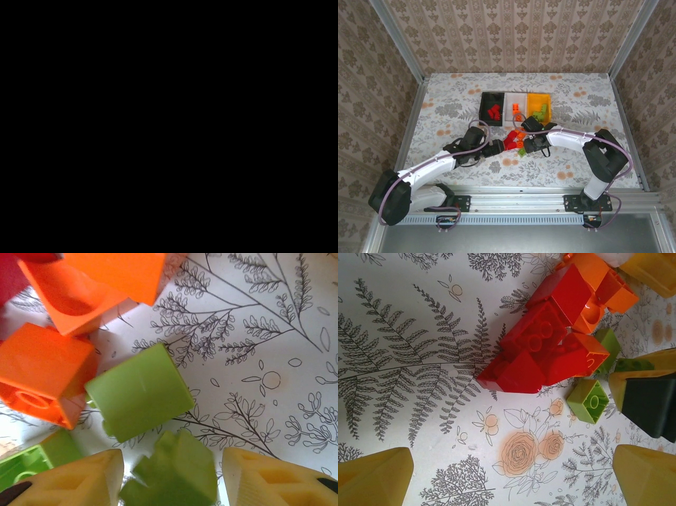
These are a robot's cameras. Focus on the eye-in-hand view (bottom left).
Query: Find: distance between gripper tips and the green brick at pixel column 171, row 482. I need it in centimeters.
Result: 1.7
